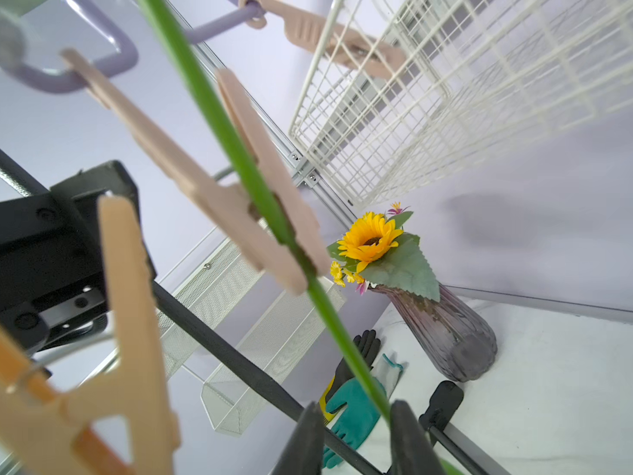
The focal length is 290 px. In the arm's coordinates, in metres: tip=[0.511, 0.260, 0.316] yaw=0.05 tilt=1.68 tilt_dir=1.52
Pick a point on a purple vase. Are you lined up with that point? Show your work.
Purple vase: pixel (437, 322)
Going straight down, the gripper lands: below the image
Offset right in the image: about 0.002 m
Offset up in the image: about 0.284 m
Image right, in the arm's axes = (cos(yaw), sin(yaw)) = (cos(0.05), sin(0.05)) = (0.999, 0.050)
Image up, in the arm's axes = (-sin(yaw), cos(yaw)) = (-0.050, 0.999)
Move = offset right * image right + offset up * image up = 0.002 * (0.999, 0.050) + 0.284 * (-0.050, 0.999) = (-0.012, 0.284) m
New position = tip + move = (0.511, 0.260) + (-0.012, 0.284) = (0.499, 0.544) m
Length of the move = sqrt((-0.012)^2 + 0.284^2) = 0.284 m
Lined up (within 0.02 m)? 0.284 >= 0.02, so no
